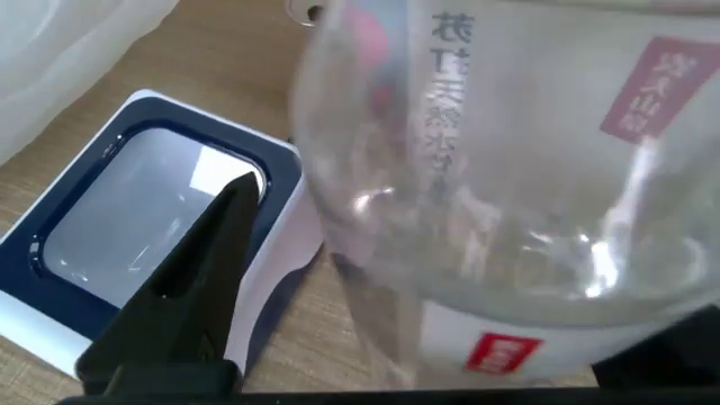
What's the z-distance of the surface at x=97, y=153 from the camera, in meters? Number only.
0.158
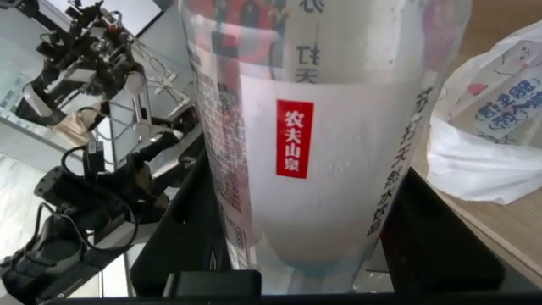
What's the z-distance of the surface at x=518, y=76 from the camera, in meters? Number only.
0.479
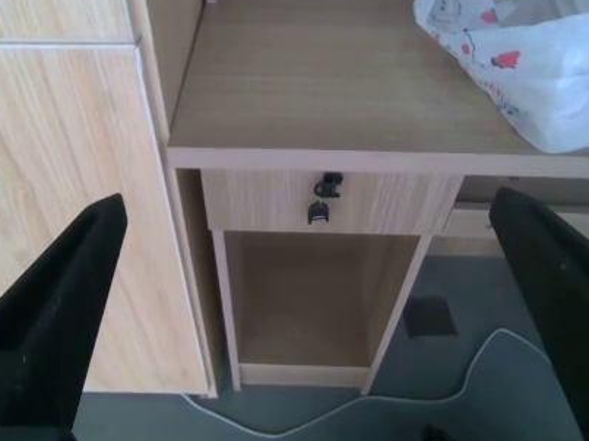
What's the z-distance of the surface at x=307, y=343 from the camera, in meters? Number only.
0.986
